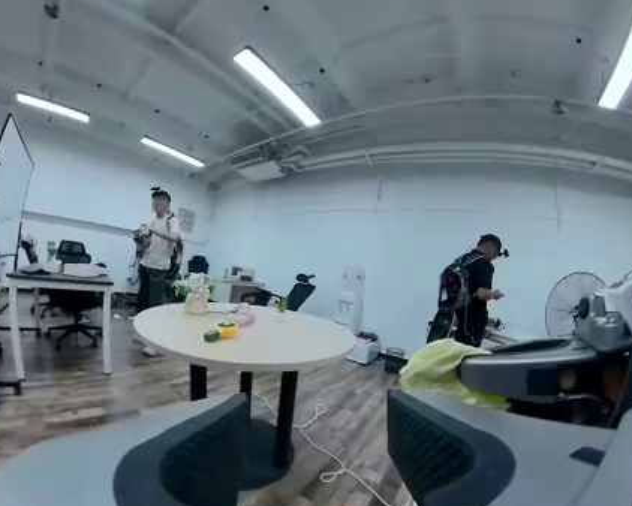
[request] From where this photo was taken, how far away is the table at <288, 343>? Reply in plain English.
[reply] Its depth is about 0.77 m.
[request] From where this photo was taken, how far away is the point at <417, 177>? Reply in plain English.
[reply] Its depth is about 3.30 m.
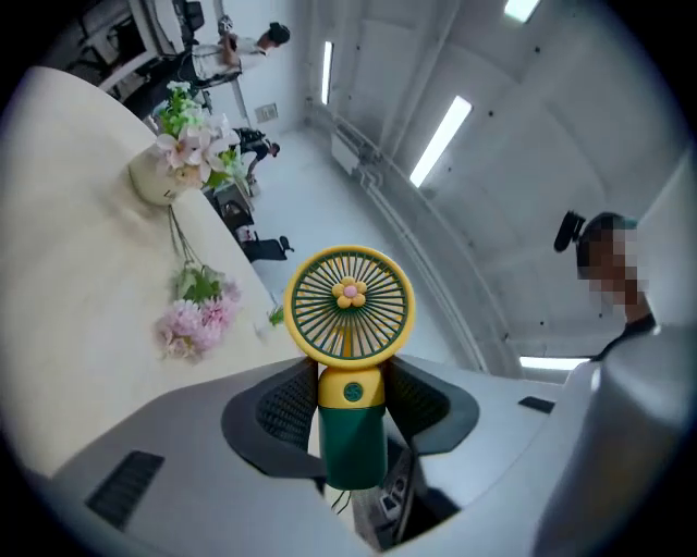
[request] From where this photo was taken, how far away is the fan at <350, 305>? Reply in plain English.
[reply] Its depth is about 0.09 m.
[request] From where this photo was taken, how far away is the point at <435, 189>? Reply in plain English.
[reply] Its depth is about 2.71 m.
